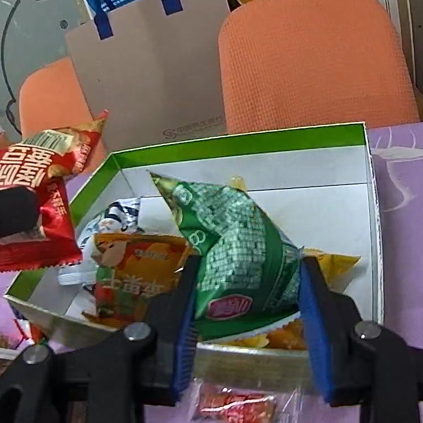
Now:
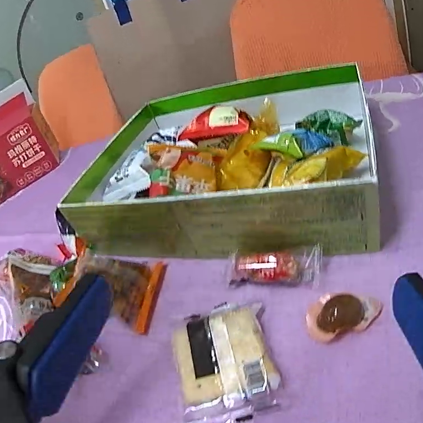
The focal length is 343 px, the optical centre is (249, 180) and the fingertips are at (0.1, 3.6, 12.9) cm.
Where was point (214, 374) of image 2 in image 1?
out of view
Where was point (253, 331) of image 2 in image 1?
out of view
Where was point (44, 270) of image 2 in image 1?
[0, 354]
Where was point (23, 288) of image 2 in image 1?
out of view
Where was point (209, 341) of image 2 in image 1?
out of view
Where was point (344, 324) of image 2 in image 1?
out of view
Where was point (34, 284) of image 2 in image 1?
out of view
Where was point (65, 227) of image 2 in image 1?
[16, 312]
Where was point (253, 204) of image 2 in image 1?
[219, 354]
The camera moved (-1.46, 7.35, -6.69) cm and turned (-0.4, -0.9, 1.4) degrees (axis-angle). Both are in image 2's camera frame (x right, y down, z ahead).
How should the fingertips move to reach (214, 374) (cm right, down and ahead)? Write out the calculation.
Same point in image 1: out of view, so can't triangulate
Depth by eye ≈ 18.2 cm
Right of the camera ≈ -2.1 cm
Down from the camera ≈ 11.7 cm
Offset = (right, down, depth) − fingertips = (-2.1, 11.7, 18.2) − (0.1, 3.6, 12.9) = (-2.2, 8.1, 5.3) cm
Between the fingers? no
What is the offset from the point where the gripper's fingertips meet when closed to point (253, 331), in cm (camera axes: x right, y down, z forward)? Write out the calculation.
Same point in image 1: out of view, so can't triangulate
Depth by eye ≈ 19.9 cm
Right of the camera ≈ 0.2 cm
Down from the camera ≈ 9.5 cm
Offset = (right, down, depth) − fingertips = (0.2, 9.5, 19.9) − (0.1, 3.6, 12.9) = (0.1, 5.9, 7.0) cm
Between the fingers? no
